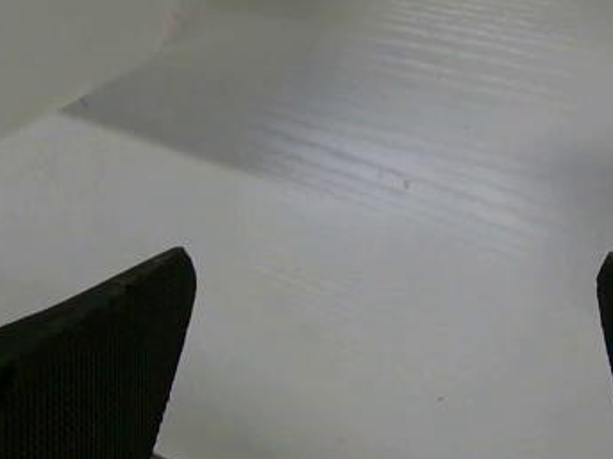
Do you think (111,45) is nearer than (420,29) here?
No

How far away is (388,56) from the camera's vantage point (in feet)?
0.786

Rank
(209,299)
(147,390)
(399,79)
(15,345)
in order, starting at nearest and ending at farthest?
(15,345) < (147,390) < (399,79) < (209,299)

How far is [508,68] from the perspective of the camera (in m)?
0.218

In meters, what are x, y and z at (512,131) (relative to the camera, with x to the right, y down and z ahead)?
(0.068, -0.033, 0.226)

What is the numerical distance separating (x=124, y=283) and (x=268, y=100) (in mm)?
161

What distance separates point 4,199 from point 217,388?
15.1 centimetres

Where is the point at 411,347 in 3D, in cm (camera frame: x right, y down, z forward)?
(4.3, 4.8, 28.7)

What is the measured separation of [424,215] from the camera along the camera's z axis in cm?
25.8

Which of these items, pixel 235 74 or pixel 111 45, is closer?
pixel 111 45

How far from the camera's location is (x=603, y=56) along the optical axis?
0.200 metres

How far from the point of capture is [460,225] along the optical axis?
251mm

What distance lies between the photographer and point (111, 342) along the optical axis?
118 mm

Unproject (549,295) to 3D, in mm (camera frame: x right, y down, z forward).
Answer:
(86, 24, 243)

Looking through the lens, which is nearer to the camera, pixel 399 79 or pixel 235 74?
pixel 399 79

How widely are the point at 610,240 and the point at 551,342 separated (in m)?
0.048

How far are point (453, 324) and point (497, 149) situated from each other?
0.249 ft

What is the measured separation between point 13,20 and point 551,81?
160 millimetres

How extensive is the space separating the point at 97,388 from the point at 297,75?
0.566ft

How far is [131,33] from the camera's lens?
26.1 centimetres

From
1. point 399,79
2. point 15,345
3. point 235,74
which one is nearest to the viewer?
point 15,345

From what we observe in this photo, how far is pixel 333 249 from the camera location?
288mm

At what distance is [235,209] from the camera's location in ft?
1.013
